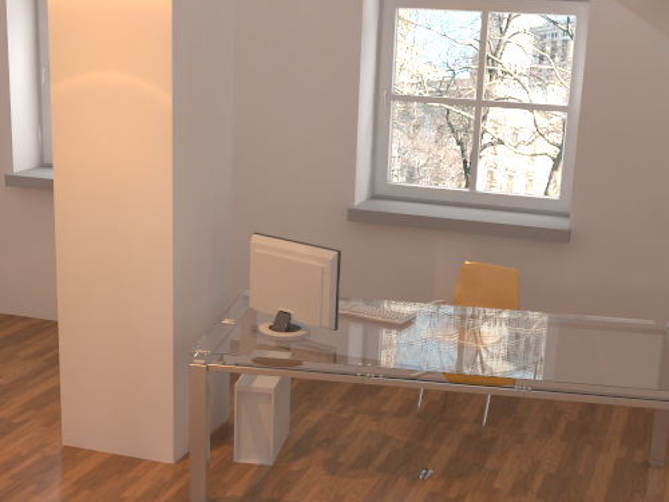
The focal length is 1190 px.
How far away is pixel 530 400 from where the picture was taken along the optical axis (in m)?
6.94

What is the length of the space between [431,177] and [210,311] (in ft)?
11.8

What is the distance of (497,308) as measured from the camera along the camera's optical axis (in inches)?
261

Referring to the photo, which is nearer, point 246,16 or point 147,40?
point 147,40

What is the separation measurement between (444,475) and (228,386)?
1335mm

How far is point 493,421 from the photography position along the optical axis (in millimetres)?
6596

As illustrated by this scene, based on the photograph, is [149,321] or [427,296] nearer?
[149,321]

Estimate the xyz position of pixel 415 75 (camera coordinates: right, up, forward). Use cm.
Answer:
(62, 133, 917)

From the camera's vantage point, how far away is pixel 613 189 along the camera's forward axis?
22.3ft

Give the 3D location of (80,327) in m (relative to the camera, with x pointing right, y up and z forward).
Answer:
(-1.26, -0.38, 5.85)

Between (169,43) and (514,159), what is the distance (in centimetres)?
424

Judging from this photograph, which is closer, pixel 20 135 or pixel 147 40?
pixel 147 40

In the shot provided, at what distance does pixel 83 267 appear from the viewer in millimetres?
5770

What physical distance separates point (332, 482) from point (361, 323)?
2.58 ft

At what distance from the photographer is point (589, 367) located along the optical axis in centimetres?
520

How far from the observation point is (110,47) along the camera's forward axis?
5.49 metres

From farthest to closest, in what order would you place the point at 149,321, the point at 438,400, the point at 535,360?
the point at 438,400 → the point at 149,321 → the point at 535,360

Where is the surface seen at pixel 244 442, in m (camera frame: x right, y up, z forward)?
(-0.45, -0.96, 5.89)

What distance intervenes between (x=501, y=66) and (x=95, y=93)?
13.7 ft

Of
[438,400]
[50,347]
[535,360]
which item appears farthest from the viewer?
[50,347]

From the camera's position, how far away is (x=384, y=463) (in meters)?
5.95

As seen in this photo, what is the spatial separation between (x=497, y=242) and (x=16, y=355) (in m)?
3.06

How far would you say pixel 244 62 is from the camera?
7348 mm
